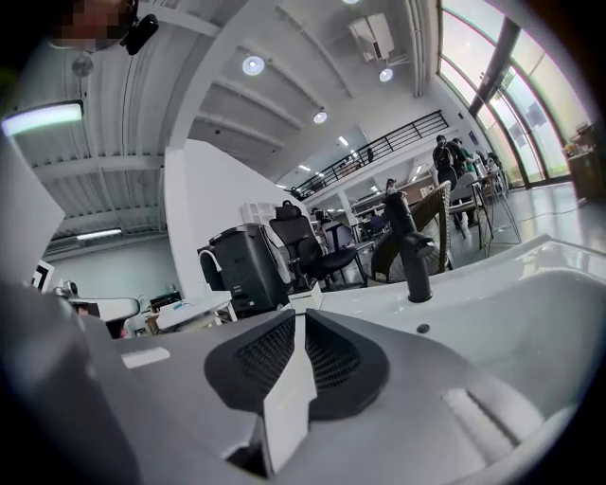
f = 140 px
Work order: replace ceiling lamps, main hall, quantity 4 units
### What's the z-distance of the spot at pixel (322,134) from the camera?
~5.6 m.

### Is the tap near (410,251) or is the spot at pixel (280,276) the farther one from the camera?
The spot at pixel (280,276).

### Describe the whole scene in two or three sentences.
The wide-angle view looks over a grey gripper with black ridged parts towards a glossy white basin-like surface with a dark upright fixture. Behind it are a black office chair, a large dark bin-like object and some tables, with a few people standing near tall windows on the right. Overhead are a white beamed ceiling with round lamps and an upper level with a black railing.

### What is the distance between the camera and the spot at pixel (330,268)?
~1.0 m.

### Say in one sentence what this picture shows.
A fisheye view from low down shows a bright, high-ceilinged indoor space with a glossy white basin and a dark upright fixture in front, and chairs, tables and people beyond.

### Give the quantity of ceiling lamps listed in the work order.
4 units

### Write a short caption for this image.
Gripper's fisheye view of a bright workspace

